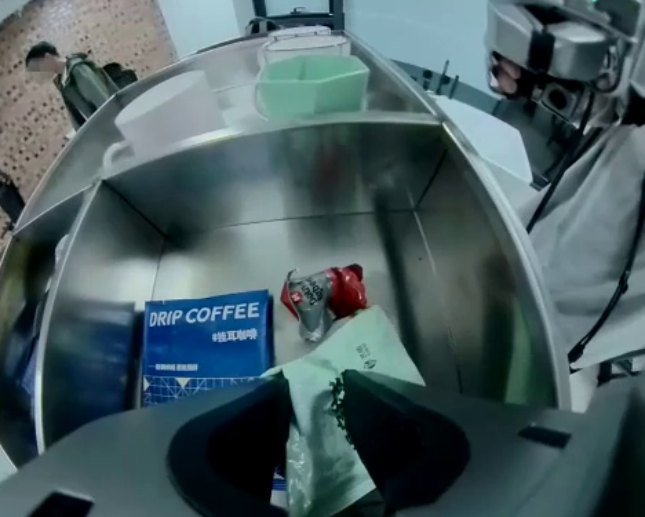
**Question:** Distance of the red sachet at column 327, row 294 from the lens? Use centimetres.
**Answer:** 11.8 cm from the camera.

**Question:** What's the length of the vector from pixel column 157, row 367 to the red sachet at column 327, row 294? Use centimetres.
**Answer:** Around 12.7 cm, point to point.

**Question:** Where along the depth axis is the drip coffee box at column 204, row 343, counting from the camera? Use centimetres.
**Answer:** Depth: 11.4 cm.

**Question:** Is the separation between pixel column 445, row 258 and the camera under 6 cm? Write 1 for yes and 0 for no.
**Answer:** 0

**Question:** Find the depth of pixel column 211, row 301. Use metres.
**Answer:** 0.128 m or so.

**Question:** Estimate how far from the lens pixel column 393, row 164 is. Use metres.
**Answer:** It's about 0.124 m away.

